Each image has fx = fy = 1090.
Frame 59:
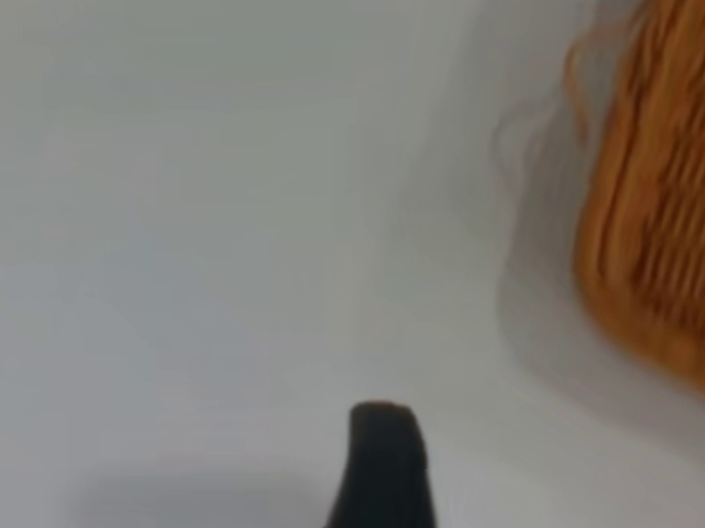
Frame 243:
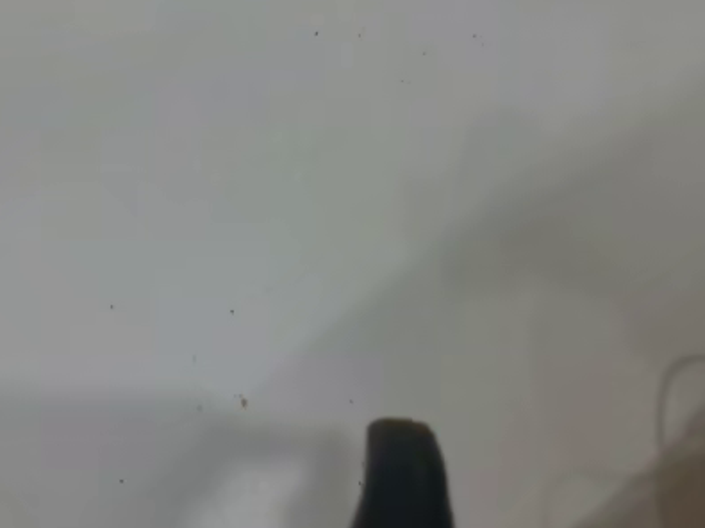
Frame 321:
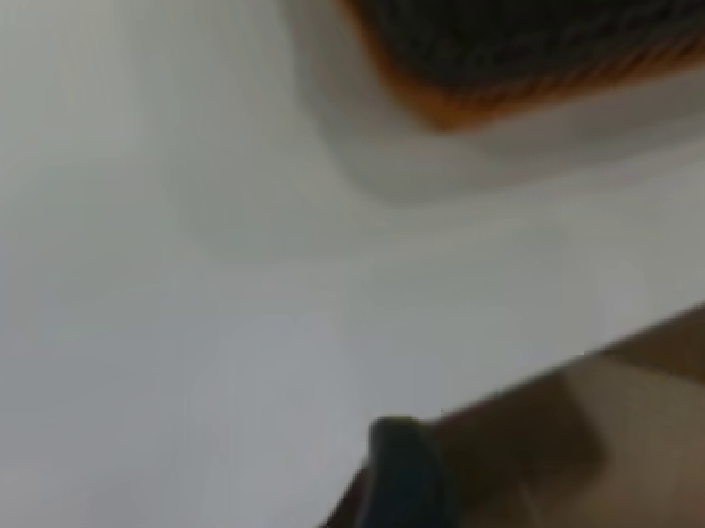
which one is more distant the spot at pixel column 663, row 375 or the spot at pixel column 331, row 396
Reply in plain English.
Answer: The spot at pixel column 663, row 375, I'd say.
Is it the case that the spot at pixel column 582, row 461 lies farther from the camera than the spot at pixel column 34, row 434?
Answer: yes
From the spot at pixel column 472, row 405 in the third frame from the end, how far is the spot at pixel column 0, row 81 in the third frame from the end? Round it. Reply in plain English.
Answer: Around 26 centimeters.
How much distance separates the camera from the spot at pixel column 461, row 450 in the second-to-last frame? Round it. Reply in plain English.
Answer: I'd say 37 centimeters.
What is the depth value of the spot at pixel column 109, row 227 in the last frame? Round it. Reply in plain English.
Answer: 52 centimeters from the camera.
